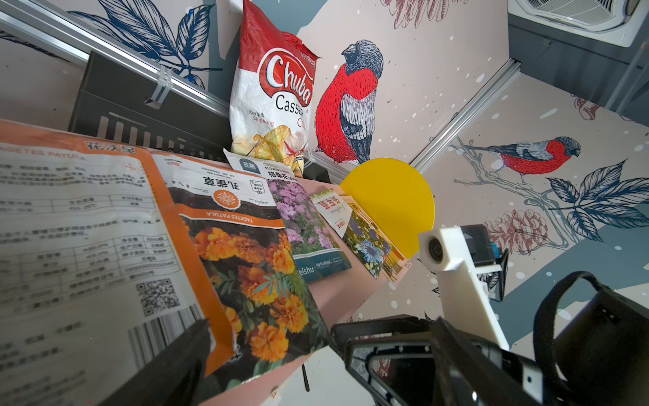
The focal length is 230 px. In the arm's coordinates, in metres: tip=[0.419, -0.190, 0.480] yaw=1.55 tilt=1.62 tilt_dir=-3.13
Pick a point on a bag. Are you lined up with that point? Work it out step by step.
Bag: at (271, 97)
Going straight down, the gripper lands at: (244, 401)
Gap right in the picture ~ -0.100 m, after correcting for the viewing angle (in raw pixels, the point is right of the landing spot)
Gap up in the picture ~ 0.267 m
Picture right, in the arm's axes = (cos(yaw), sin(yaw)) = (cos(1.55), sin(1.55)) = (0.021, 1.000)
Picture up, in the arm's axes = (-sin(yaw), cos(yaw)) = (-1.000, 0.021)
Move = gap right * picture right + gap up * picture up = -0.100 * (0.021, 1.000) + 0.267 * (-1.000, 0.021) = (-0.269, -0.094) m
Goal = tip + move = (0.419, -0.190) + (-0.269, -0.094) = (0.150, -0.284) m
Length of the move = sqrt((-0.269)**2 + (-0.094)**2) = 0.285 m
Lined up (within 0.02 m)? 0.285 >= 0.02, so no
